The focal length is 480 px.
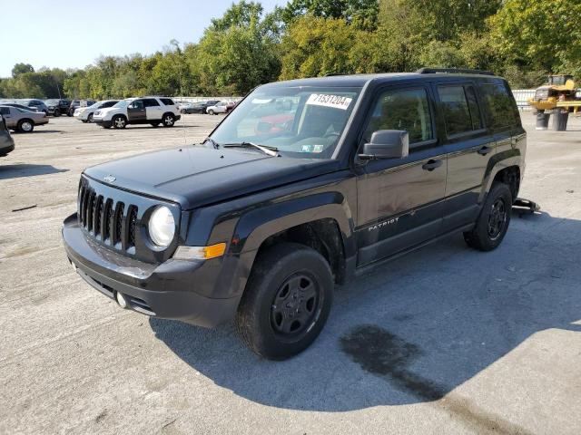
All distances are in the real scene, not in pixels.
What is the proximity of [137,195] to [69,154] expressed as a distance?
13.6 meters

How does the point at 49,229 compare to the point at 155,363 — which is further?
the point at 49,229

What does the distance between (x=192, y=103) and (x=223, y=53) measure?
2058 cm

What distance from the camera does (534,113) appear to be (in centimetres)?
2806

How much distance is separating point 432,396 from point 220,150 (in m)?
2.37

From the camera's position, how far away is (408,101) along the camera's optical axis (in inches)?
159

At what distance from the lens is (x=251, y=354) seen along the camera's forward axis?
11.0 ft

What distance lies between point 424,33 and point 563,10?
35863 mm

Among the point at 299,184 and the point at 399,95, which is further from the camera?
the point at 399,95

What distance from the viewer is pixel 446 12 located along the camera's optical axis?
56.7 meters

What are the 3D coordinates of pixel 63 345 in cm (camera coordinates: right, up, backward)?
(-166, -94, -346)

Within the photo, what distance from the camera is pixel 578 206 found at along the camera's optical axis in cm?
734

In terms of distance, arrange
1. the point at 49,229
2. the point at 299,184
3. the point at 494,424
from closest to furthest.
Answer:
1. the point at 494,424
2. the point at 299,184
3. the point at 49,229

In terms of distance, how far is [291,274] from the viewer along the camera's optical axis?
309cm

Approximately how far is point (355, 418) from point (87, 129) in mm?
27591

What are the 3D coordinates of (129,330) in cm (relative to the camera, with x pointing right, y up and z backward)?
(-125, -88, -368)

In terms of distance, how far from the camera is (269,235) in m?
2.94

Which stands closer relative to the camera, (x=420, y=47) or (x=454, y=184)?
(x=454, y=184)

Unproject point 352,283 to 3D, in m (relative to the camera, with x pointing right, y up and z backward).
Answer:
(0.59, -0.63, -4.53)

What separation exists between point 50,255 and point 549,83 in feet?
98.6

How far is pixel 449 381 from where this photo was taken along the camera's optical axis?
302cm

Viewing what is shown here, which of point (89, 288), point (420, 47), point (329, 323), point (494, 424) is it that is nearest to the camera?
point (494, 424)

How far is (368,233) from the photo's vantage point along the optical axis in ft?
12.0
